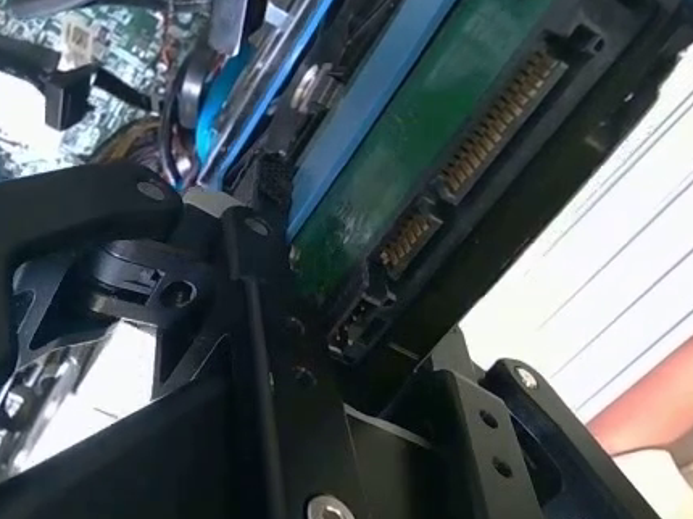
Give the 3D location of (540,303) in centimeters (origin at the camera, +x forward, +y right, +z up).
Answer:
(44.7, 13.1, -3.0)

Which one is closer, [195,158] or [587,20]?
[587,20]

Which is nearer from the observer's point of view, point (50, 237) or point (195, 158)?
point (50, 237)

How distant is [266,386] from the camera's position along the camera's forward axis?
7.6 centimetres

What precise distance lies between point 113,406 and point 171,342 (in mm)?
165

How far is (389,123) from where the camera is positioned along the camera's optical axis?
119 millimetres

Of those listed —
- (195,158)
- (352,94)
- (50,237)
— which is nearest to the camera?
(50,237)

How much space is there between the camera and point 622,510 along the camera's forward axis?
97mm

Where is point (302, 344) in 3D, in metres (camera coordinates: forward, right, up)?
(0.087, -0.006, -0.011)

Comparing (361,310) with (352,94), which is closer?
(361,310)

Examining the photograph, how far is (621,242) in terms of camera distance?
1.396ft

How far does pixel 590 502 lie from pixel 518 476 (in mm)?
21

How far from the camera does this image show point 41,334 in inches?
3.58

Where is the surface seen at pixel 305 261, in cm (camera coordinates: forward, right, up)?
(12.5, -0.8, 0.0)

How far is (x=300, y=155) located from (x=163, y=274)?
0.058 meters

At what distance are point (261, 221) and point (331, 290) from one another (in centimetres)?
1.8

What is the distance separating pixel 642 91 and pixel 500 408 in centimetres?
5.0

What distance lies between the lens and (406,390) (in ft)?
0.365

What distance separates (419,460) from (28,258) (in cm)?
5.9

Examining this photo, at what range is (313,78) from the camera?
0.161 meters

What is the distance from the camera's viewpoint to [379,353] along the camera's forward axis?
0.109 m

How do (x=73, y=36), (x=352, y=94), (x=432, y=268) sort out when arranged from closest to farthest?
(x=432, y=268), (x=352, y=94), (x=73, y=36)

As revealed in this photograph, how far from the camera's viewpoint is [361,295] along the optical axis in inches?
4.11
